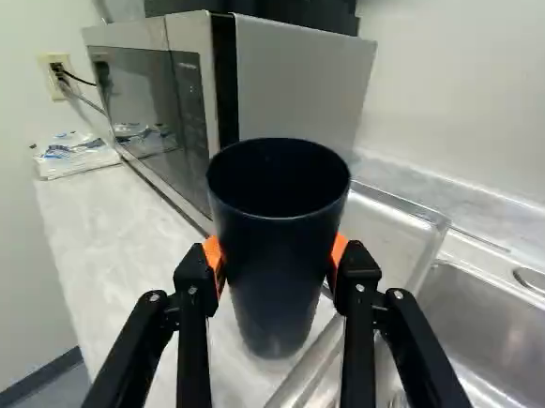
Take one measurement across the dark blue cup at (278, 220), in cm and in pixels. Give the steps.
Actual size ≈ 17.8 cm
Edges: (278, 138), (278, 358)
Size in pixels = 358 − 138 = 220 px
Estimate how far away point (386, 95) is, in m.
0.50
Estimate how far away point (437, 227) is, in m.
0.44
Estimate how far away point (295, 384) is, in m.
0.23
